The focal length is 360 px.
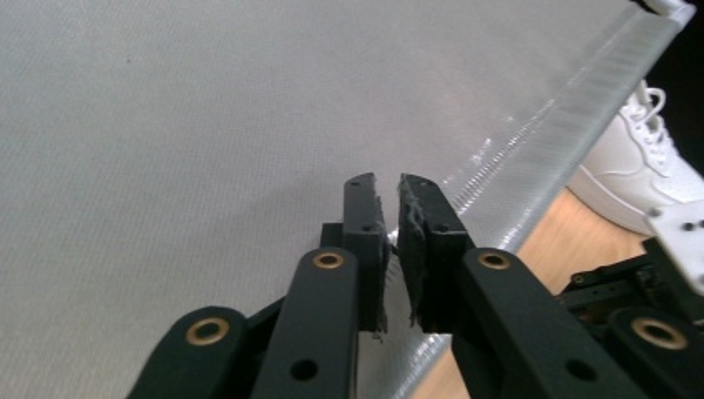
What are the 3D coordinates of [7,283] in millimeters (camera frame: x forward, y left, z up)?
(101, 98, -24)

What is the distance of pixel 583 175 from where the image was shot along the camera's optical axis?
39.9 centimetres

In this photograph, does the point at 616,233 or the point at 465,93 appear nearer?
the point at 465,93

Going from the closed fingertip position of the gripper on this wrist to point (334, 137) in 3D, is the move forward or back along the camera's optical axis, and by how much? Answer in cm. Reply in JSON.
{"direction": "forward", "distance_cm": 6.3}

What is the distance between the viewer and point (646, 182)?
37.6 cm

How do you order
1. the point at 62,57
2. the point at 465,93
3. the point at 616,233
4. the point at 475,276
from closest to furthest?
the point at 475,276, the point at 62,57, the point at 465,93, the point at 616,233

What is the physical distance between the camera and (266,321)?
0.07 m

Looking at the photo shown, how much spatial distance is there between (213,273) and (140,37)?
0.405 ft

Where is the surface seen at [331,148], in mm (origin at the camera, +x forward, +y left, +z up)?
(172, 10, 24)

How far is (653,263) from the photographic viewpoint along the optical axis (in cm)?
20.6

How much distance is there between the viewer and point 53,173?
0.12 m

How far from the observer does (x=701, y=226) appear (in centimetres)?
18.9

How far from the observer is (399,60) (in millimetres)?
206

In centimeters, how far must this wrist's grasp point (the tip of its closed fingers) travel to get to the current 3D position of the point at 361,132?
7.7

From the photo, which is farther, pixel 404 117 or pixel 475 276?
pixel 404 117

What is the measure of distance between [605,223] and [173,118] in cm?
45.3

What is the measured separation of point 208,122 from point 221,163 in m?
0.02

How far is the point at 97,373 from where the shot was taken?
97 millimetres

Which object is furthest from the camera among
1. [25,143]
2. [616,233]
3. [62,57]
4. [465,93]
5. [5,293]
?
[616,233]

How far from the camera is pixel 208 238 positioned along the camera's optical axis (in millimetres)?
131

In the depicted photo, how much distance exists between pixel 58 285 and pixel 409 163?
0.469ft

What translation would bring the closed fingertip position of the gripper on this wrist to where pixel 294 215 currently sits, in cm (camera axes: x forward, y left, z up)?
(3.9, 3.4, -0.5)

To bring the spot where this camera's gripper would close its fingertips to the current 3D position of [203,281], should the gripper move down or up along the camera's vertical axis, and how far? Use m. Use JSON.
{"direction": "down", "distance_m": 0.026}

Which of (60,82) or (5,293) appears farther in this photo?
(60,82)

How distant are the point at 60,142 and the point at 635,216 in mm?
496

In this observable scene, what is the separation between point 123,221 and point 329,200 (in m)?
0.08

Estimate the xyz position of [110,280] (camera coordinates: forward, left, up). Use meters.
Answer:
(0.112, 0.076, -0.025)
